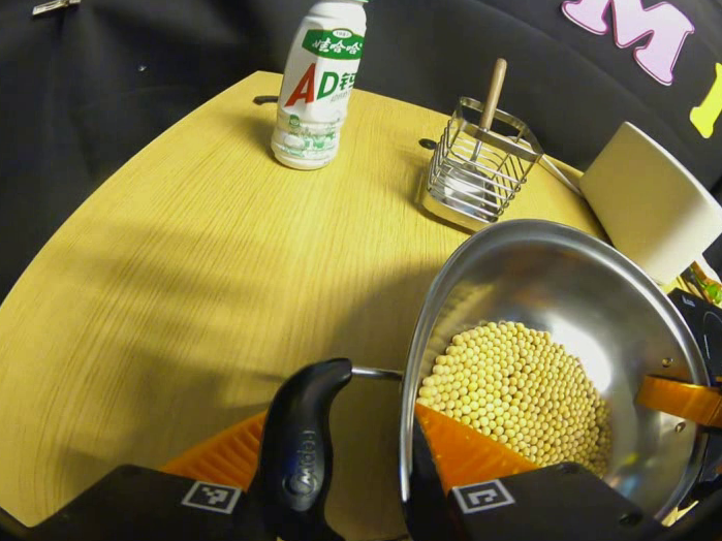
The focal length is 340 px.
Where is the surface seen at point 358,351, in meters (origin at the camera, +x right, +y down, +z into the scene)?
(-0.001, 0.052, 0.185)

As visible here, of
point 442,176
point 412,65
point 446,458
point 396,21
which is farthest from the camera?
point 412,65

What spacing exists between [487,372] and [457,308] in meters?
0.05

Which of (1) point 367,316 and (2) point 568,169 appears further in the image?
(2) point 568,169

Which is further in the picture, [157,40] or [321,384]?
[157,40]

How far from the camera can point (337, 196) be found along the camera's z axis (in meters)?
0.27

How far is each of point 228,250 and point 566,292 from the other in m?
0.24

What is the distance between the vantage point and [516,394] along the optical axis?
0.604ft

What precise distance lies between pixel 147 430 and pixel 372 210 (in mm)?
239

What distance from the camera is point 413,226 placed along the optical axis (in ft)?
0.90

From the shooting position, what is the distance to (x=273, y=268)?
0.675 ft

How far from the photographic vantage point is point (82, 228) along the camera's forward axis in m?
0.17

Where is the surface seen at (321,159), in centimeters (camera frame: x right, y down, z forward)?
(-3.4, -10.9, 27.6)

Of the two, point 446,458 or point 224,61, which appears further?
point 224,61

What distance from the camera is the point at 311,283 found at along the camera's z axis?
0.21 m

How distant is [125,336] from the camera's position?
0.14 meters

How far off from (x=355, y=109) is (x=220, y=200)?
283 mm

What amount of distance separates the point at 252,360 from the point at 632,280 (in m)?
0.27

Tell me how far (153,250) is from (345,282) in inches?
5.07

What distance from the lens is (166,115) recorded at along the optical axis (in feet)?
1.67

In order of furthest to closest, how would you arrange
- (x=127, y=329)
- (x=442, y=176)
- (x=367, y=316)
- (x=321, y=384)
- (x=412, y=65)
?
(x=412, y=65), (x=442, y=176), (x=367, y=316), (x=127, y=329), (x=321, y=384)

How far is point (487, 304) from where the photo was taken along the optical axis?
21.2 centimetres

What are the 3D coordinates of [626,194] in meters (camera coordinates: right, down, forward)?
(0.370, -0.114, 0.342)
